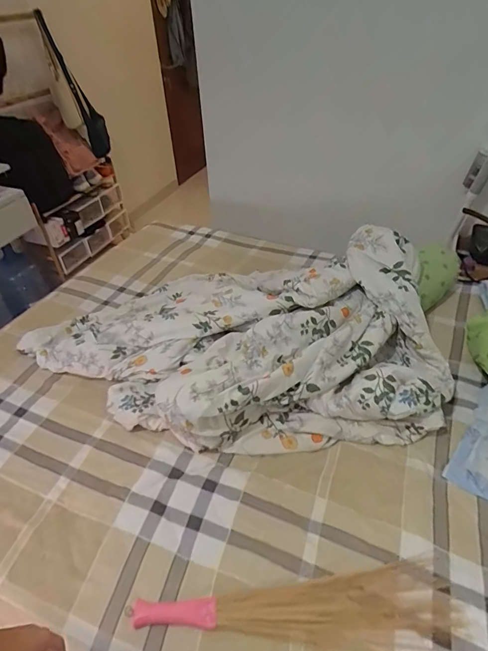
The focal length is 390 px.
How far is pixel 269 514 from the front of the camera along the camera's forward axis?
0.90 metres

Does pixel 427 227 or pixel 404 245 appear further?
pixel 427 227

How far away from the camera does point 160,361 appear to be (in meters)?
1.14

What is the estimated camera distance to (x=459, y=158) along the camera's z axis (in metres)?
1.76

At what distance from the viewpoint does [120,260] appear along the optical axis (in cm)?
167.9

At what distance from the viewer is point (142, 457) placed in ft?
3.34

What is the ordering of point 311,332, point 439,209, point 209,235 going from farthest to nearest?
1. point 439,209
2. point 209,235
3. point 311,332

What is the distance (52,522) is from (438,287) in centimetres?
128.9

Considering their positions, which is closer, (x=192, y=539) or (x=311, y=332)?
(x=192, y=539)

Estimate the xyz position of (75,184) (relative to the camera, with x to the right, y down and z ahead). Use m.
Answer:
(-0.967, -0.810, 2.258)

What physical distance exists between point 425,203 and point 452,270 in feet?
2.53

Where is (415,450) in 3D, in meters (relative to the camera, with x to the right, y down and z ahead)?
(0.439, 0.320, 1.006)

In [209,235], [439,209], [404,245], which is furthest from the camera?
[439,209]

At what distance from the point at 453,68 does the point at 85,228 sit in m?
1.88

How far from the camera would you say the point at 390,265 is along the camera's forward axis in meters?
1.19

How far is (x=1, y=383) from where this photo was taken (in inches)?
47.89

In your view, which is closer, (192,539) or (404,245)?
(192,539)

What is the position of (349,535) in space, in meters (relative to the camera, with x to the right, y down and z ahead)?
(0.231, 0.460, 0.864)

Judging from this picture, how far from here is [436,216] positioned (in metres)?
2.06

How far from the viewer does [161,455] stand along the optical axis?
1019 millimetres

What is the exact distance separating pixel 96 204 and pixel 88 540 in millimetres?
1820

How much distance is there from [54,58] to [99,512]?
1.87 metres

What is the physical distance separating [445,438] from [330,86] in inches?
53.19
